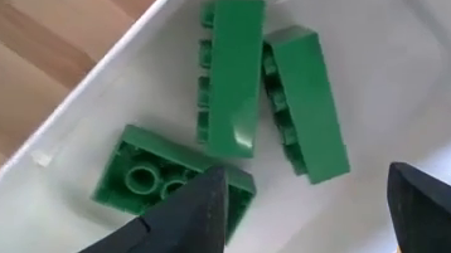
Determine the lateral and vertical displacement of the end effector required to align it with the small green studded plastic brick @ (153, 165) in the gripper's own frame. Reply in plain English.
To line the gripper up with the small green studded plastic brick @ (153, 165) in its own frame, it should move 6.4 centimetres left and 3.1 centimetres down.
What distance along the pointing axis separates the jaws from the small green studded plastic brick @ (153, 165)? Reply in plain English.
The small green studded plastic brick @ (153, 165) lies ahead of the gripper tips, along the gripper axis, by 6.5 centimetres.
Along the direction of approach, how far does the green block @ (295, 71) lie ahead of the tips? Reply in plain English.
The gripper's remaining advance to be level with the green block @ (295, 71) is 6.7 centimetres.
